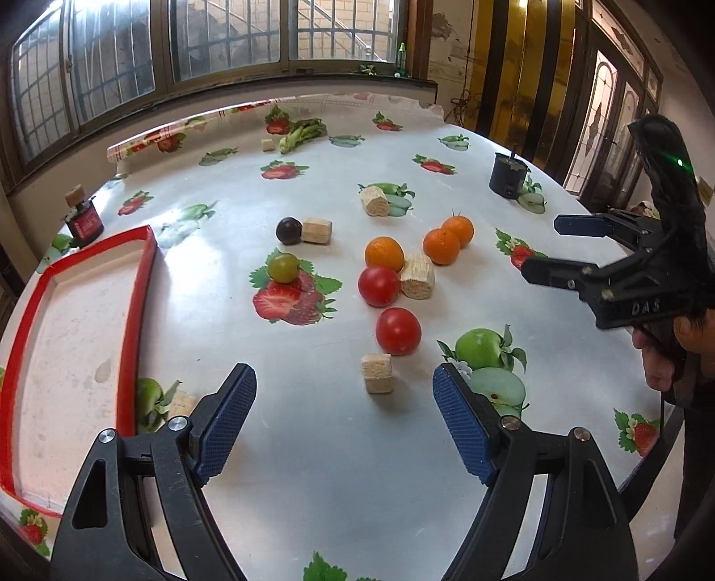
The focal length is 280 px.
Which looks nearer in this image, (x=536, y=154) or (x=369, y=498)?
(x=369, y=498)

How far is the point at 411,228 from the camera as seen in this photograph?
295mm

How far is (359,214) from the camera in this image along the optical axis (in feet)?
1.02

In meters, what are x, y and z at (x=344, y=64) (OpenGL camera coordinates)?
(0.006, 1.159, -1.036)

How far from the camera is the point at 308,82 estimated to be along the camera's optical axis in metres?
1.02

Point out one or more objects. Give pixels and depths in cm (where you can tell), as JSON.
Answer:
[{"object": "black cup", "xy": [508, 174], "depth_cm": 34.8}, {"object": "green tomato", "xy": [283, 267], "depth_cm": 22.2}, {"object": "small red-labelled jar", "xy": [83, 221]}, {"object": "red-rimmed tray", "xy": [139, 295], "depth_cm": 19.5}, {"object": "dark plum", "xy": [288, 230], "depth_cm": 25.5}]

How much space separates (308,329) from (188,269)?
0.14m

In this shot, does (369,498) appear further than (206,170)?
No

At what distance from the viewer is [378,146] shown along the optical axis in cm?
48.6

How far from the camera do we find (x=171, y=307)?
0.694 feet

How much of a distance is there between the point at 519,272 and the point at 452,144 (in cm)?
43.4

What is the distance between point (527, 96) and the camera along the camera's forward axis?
0.87 meters

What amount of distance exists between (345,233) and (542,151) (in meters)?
1.56

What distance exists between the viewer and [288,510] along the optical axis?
118 mm

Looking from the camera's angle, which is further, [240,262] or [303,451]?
[240,262]

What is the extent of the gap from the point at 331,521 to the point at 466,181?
47.4 centimetres

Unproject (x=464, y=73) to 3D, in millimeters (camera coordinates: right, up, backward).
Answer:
(666, 1207, -1039)

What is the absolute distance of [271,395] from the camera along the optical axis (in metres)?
0.17
